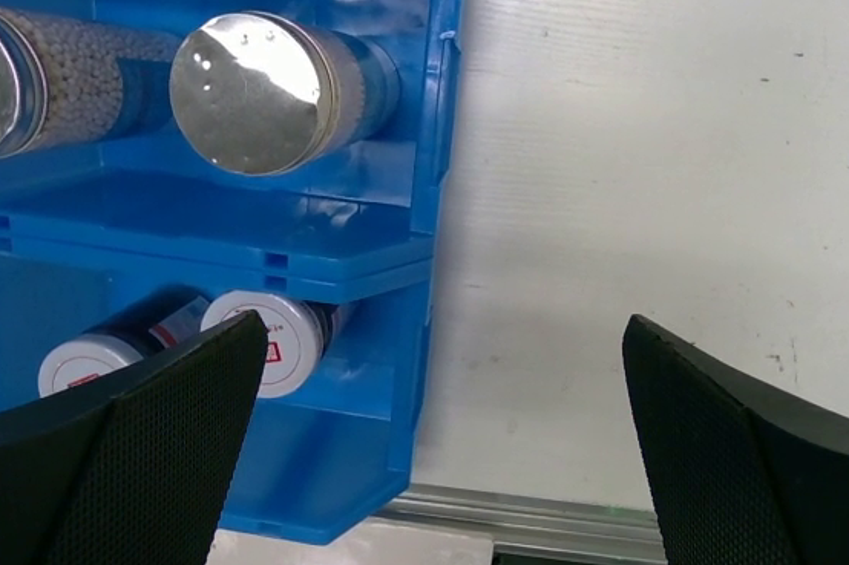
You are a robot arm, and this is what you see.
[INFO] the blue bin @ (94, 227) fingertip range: 213 mm
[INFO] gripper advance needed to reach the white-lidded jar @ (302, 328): 79 mm
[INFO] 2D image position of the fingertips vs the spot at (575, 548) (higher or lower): higher
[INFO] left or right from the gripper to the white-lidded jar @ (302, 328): left
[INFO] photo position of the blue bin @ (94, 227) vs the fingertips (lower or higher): higher
